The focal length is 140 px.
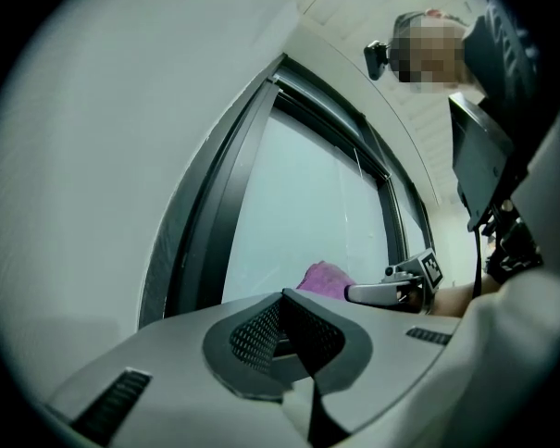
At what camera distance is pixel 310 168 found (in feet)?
1.57

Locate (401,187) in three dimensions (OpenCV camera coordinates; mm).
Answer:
(1482, -454, 1366)

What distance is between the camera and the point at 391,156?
143.4 cm

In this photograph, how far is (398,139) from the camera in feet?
4.17

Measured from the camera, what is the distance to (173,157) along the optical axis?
6.74 inches

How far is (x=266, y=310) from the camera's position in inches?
3.17

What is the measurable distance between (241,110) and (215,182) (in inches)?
7.81

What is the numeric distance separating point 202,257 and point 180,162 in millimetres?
148

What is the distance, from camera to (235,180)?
0.759ft

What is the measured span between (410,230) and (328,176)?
1.25m

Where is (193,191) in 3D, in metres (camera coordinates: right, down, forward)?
(-0.123, -0.048, 0.180)

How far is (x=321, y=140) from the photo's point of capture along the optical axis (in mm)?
591

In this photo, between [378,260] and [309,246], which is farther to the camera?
[378,260]

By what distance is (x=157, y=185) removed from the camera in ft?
0.50

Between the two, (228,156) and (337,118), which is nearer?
(228,156)

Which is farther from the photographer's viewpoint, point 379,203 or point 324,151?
point 379,203

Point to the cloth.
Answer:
[324,278]

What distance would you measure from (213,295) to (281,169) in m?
0.37
